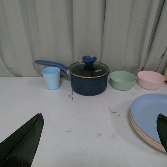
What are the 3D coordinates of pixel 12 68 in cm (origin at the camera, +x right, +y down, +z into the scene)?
(-34.5, -7.2, 67.7)

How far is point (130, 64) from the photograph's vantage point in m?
0.683

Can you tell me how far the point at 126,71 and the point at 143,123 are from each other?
1.114ft

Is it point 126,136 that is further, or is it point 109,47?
point 109,47

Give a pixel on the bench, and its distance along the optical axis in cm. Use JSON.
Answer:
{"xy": [78, 118], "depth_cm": 46.1}

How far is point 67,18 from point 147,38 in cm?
34.8

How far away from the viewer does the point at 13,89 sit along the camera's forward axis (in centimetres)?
61.5

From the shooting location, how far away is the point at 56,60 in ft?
2.144

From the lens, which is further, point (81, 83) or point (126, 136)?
point (81, 83)

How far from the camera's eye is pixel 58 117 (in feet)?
1.537

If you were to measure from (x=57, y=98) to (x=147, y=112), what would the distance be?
1.107 ft

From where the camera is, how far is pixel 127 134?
40.2 cm

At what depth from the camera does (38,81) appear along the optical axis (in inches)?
26.48

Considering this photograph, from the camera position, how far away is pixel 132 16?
55.7cm

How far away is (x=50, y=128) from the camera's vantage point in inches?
16.78

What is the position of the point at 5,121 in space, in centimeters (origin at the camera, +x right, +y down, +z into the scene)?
(-25.5, 12.5, 45.3)

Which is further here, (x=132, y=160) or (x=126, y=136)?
(x=126, y=136)

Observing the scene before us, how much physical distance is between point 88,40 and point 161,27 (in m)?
0.309
